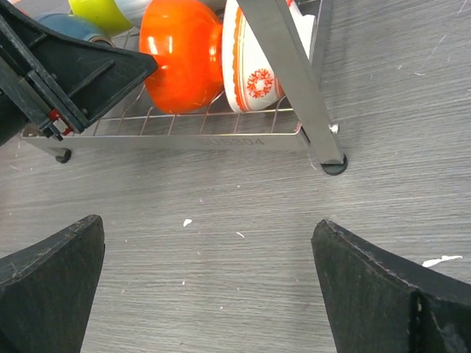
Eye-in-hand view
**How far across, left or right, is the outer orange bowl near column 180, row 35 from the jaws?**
25mm left

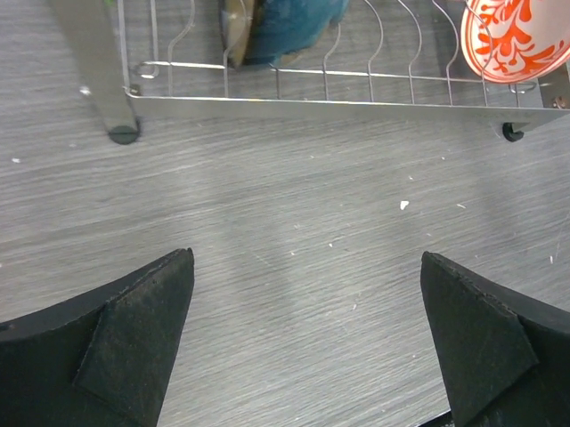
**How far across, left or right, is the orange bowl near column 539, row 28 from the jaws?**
207mm right

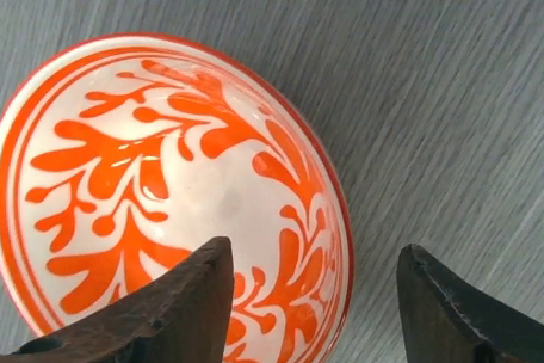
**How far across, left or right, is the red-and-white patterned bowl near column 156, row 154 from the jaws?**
57mm left

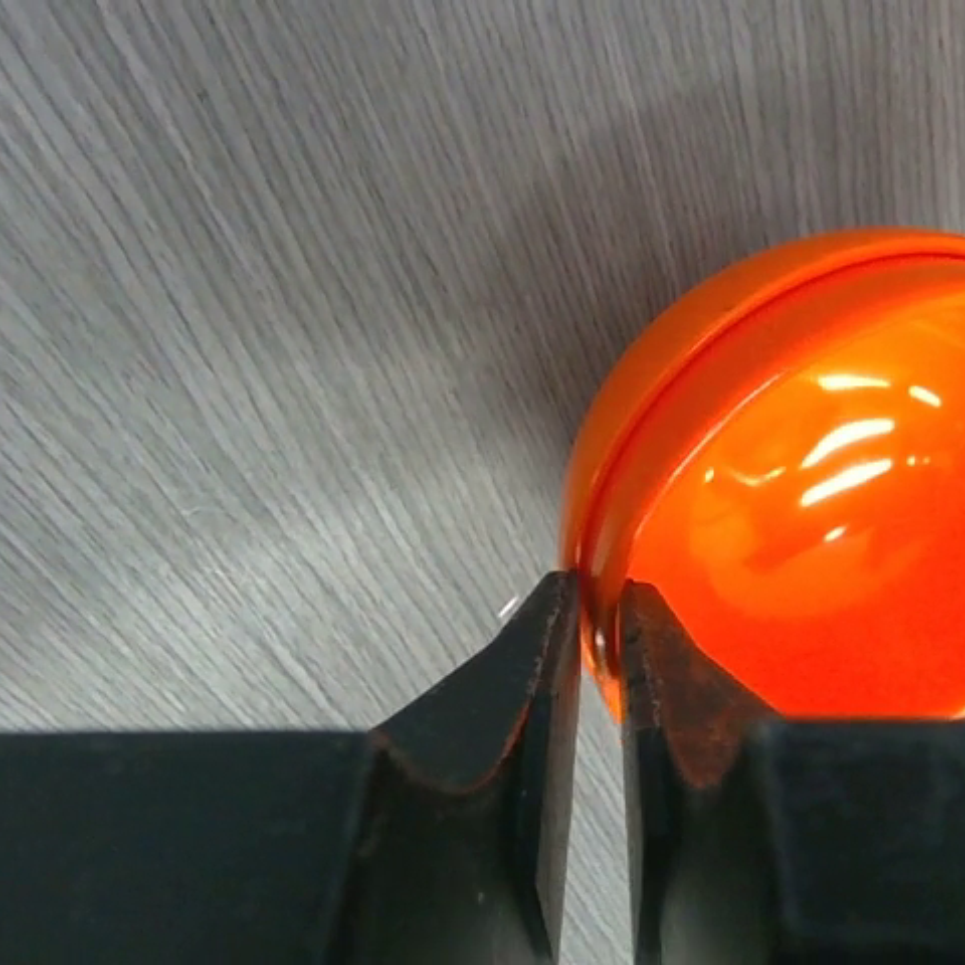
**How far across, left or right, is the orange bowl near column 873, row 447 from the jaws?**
59mm right

